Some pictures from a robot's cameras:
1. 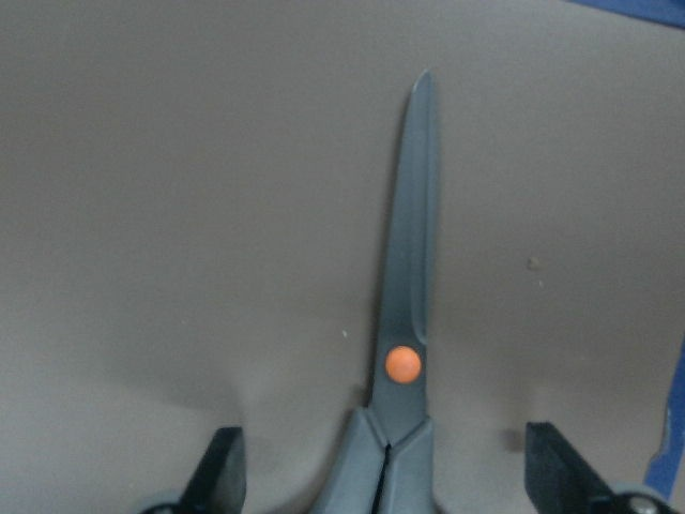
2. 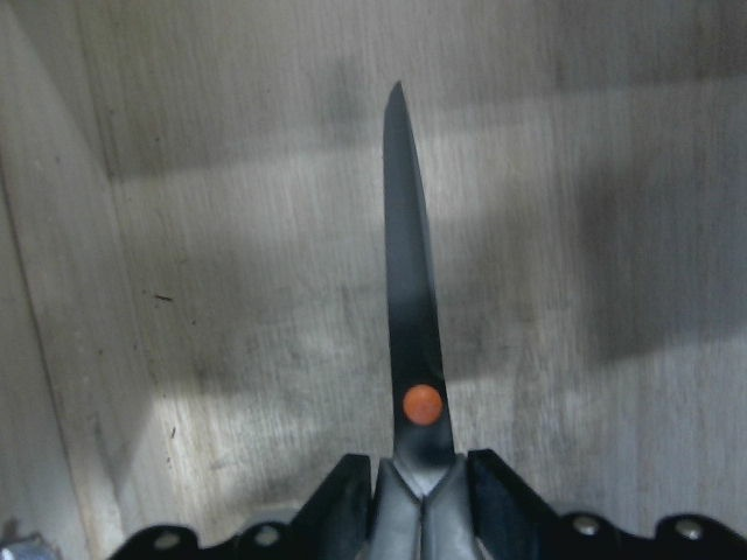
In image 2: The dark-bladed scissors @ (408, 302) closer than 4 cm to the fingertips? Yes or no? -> No.
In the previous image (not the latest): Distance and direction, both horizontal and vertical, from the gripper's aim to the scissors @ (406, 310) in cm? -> Right by 0.6 cm, up by 4.5 cm.
